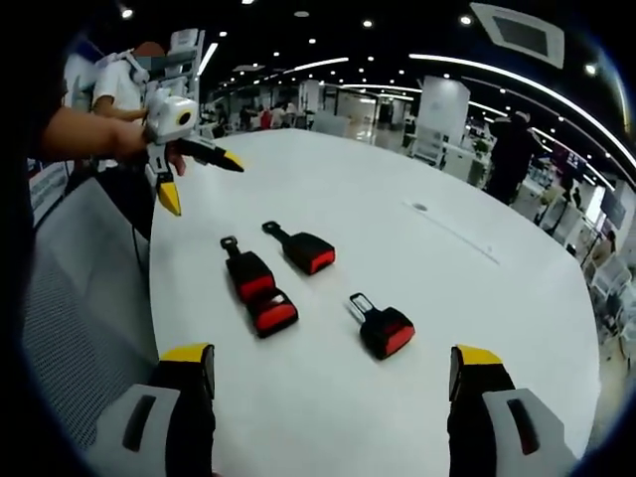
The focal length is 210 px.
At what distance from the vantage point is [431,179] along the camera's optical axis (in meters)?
0.780

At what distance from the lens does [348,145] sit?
1.162 metres

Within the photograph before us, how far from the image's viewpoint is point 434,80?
3308 millimetres

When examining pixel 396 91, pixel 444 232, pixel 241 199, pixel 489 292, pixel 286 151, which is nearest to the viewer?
pixel 489 292

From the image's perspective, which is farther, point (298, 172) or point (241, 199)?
point (298, 172)

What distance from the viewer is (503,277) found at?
32.0cm

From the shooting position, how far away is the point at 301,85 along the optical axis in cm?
509.9

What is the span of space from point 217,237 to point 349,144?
1088 mm

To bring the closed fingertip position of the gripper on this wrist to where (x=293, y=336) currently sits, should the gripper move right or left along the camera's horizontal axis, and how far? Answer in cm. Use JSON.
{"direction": "left", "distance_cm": 3.9}

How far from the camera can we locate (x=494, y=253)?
0.384 metres

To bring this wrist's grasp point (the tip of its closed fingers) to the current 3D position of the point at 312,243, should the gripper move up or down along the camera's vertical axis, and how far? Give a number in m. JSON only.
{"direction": "up", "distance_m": 0.065}

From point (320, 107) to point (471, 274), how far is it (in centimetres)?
650.2

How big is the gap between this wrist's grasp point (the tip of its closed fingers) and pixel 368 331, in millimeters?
104

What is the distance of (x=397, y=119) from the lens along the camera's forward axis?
4746 millimetres

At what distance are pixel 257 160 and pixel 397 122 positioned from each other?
17.948 ft

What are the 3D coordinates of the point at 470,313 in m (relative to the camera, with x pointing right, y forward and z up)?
(0.222, 0.253, -0.103)

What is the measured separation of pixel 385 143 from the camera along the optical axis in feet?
15.846

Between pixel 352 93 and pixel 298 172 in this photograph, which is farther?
pixel 352 93

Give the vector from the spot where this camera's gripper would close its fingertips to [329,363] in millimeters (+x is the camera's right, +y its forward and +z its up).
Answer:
(1, 74, -62)

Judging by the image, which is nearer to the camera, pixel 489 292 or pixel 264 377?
pixel 264 377

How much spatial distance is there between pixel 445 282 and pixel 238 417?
0.344 m

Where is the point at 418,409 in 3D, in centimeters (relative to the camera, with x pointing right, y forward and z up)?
(9.8, 15.3, -17.0)

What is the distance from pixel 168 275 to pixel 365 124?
19.982 feet

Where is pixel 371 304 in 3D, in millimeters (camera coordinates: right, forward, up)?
(59, 254, -73)

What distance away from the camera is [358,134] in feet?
17.027

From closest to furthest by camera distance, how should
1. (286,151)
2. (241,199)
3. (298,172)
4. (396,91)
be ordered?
(241,199) < (298,172) < (286,151) < (396,91)

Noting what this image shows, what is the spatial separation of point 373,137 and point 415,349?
5.851 metres
